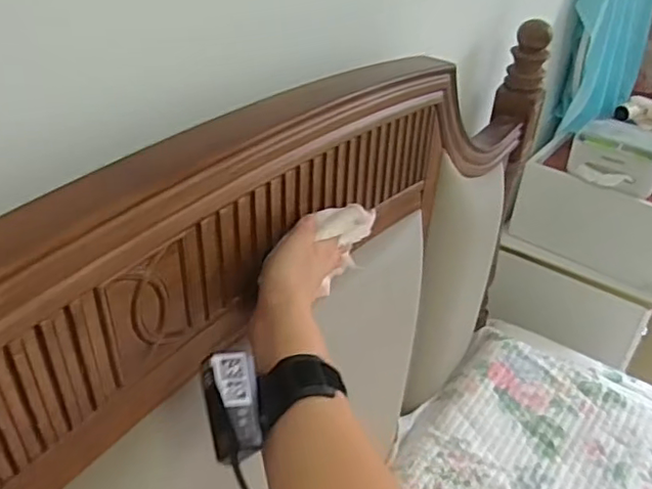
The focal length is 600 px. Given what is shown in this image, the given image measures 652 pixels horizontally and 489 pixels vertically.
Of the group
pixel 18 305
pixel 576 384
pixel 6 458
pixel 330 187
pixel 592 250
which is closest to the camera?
pixel 18 305

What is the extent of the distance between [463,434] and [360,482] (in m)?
0.75

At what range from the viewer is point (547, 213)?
1.50 m

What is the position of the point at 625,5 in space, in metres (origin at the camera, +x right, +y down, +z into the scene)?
(0.732, -0.584, 1.488)

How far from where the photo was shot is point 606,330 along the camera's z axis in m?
1.47

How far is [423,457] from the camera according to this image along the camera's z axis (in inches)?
40.04

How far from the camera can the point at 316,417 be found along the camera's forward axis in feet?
1.30

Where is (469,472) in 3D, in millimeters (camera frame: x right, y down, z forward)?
(235, 373, 994)

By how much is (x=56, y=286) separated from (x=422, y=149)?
520mm

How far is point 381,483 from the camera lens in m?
0.36

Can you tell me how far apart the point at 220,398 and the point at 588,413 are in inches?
36.16

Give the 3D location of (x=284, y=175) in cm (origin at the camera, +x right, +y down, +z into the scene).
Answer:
(-3.6, -5.9, 51.7)

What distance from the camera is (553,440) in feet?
3.48

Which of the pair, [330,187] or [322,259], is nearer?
[322,259]

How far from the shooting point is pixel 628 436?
3.509 ft

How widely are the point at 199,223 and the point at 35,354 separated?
14.3 centimetres

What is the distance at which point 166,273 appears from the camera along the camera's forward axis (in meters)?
0.44

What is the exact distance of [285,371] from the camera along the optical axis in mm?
431

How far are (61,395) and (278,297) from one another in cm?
16.9

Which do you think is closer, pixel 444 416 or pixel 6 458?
pixel 6 458

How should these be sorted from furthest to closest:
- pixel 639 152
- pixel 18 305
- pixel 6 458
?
pixel 639 152, pixel 6 458, pixel 18 305

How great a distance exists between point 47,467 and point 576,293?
1.32 meters
